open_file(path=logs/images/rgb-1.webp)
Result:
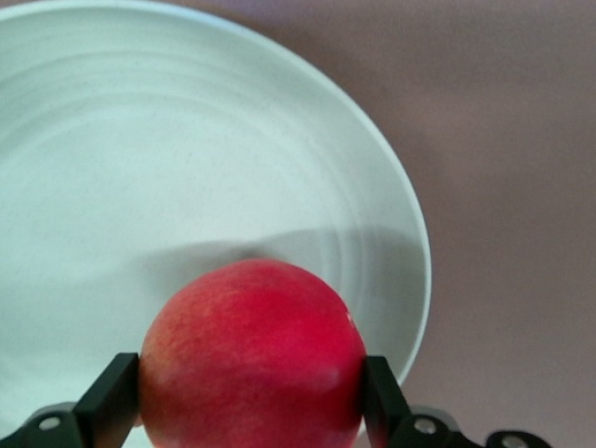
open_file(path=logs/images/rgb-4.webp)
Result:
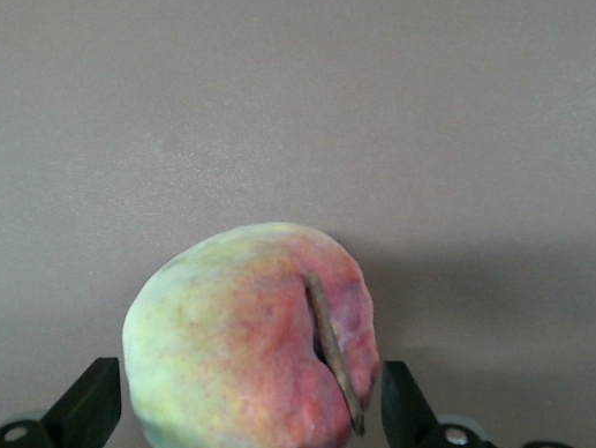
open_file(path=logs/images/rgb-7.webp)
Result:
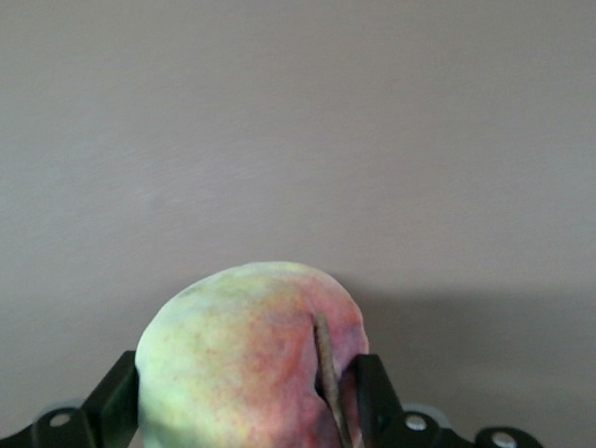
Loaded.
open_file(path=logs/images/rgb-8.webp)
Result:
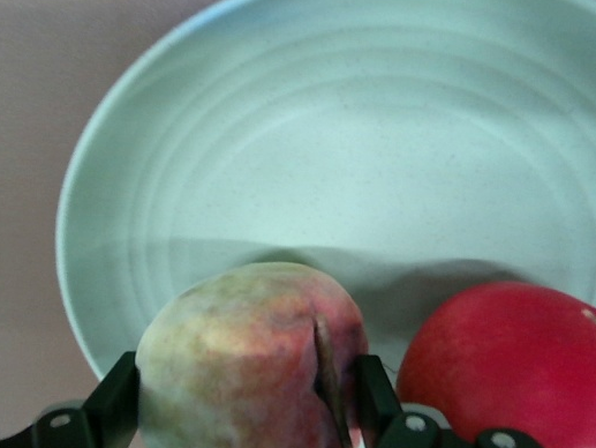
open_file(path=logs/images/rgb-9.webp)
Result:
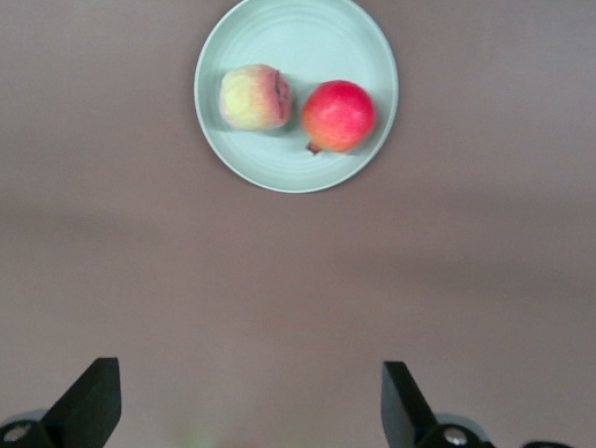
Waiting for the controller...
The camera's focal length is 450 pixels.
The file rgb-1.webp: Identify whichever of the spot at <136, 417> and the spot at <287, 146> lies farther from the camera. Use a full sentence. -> Between the spot at <136, 417> and the spot at <287, 146>, the greater distance from the camera belongs to the spot at <287, 146>.
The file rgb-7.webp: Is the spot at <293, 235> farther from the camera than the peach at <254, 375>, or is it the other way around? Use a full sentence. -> Checking the spot at <293, 235> against the peach at <254, 375>, the farther from the camera turns out to be the spot at <293, 235>.
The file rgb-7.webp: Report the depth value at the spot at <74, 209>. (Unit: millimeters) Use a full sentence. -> The z-distance from the camera to the spot at <74, 209> is 199 mm.
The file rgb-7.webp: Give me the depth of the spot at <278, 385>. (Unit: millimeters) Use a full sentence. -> Measured from the camera, the spot at <278, 385> is 117 mm away.
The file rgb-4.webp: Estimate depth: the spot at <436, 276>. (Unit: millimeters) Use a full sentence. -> The spot at <436, 276> lies at roughly 177 mm from the camera.
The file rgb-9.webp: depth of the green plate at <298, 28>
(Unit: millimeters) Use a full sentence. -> The green plate at <298, 28> is at a depth of 494 mm.
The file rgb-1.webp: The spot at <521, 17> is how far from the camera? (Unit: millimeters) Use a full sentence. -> Relative to the camera, the spot at <521, 17> sits at a depth of 163 mm.
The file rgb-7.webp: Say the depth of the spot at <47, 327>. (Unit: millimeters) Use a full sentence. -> The picture puts the spot at <47, 327> at a depth of 196 mm.
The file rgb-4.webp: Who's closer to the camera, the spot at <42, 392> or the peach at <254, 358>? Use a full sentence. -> Out of the spot at <42, 392> and the peach at <254, 358>, closest to the camera is the peach at <254, 358>.
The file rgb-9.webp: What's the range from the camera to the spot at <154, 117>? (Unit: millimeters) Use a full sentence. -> Measured from the camera, the spot at <154, 117> is 531 mm away.
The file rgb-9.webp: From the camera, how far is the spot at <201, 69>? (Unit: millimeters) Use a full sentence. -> The spot at <201, 69> appears at a camera distance of 493 mm.
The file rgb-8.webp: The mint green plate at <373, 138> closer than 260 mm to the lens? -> Yes.
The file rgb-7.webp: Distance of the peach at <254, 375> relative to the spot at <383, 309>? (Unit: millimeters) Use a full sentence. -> In the real scene, the spot at <383, 309> and the peach at <254, 375> are separated by 90 mm, point to point.
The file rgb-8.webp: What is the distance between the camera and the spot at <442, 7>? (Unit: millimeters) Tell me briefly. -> The spot at <442, 7> is at a depth of 124 mm.
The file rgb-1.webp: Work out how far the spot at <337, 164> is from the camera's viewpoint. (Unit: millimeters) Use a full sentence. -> The picture puts the spot at <337, 164> at a depth of 174 mm.
